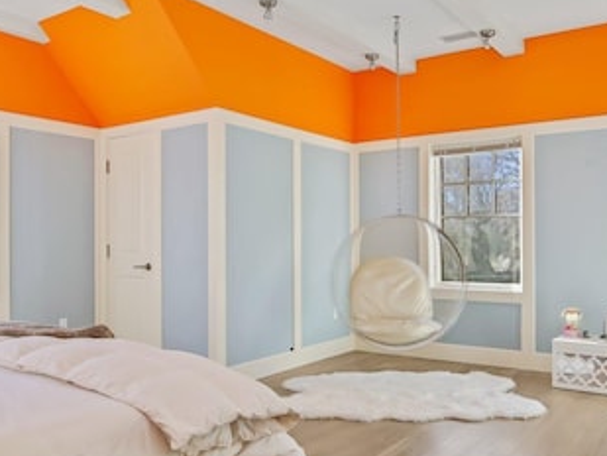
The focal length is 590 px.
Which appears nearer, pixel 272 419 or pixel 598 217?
pixel 272 419

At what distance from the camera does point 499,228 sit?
5100mm

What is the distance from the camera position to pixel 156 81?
464 centimetres

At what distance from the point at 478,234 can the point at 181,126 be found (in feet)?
8.87

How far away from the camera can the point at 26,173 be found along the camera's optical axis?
473 cm

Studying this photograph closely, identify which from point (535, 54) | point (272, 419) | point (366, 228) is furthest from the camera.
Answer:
point (535, 54)

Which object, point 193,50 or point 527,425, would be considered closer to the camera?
point 527,425

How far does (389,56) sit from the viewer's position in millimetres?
5380

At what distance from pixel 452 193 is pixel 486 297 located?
100 centimetres

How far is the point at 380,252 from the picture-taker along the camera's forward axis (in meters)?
4.51

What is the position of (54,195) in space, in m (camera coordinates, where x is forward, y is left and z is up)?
(4.91, 2.01, 0.26)

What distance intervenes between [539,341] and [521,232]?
3.01 feet

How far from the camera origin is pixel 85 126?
5.18 metres

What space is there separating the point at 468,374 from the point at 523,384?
0.43m

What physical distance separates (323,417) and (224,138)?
7.23 ft

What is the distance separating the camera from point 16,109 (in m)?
4.69

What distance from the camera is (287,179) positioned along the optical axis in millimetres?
5196

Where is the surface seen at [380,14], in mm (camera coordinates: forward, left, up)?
(4472, -587, 1599)

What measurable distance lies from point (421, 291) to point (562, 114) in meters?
2.02

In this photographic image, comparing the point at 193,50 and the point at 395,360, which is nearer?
the point at 193,50

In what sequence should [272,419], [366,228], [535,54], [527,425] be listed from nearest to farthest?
1. [272,419]
2. [527,425]
3. [366,228]
4. [535,54]

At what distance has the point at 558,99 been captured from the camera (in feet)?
15.8

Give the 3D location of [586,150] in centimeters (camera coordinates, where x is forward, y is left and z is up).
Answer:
(464, -227, 62)
